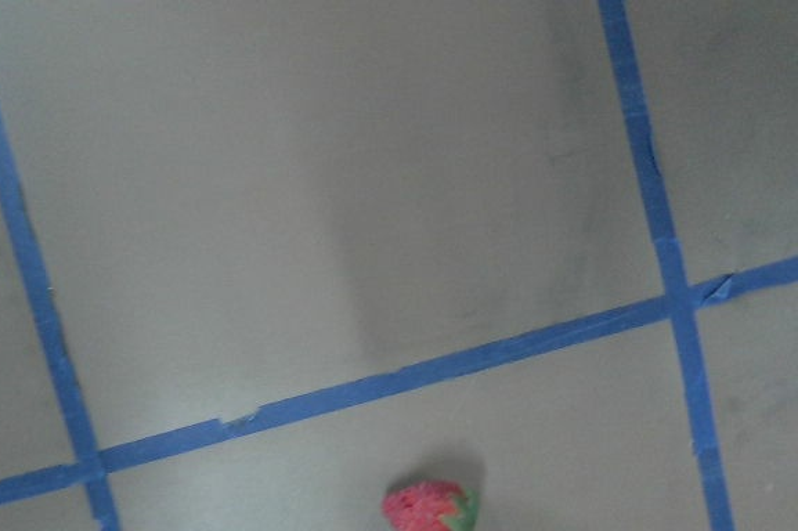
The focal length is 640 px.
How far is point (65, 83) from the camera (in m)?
0.241
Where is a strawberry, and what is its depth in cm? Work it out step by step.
Pixel: (430, 515)
Endpoints: (392, 523), (473, 523)
Size in the image = 473 - 392 = 81 px
Physical size ≈ 3.1 cm
Depth = focal length * physical size / size in the image = 640 * 3.1 / 81 = 24.5 cm
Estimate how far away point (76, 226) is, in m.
0.246
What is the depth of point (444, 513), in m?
0.234
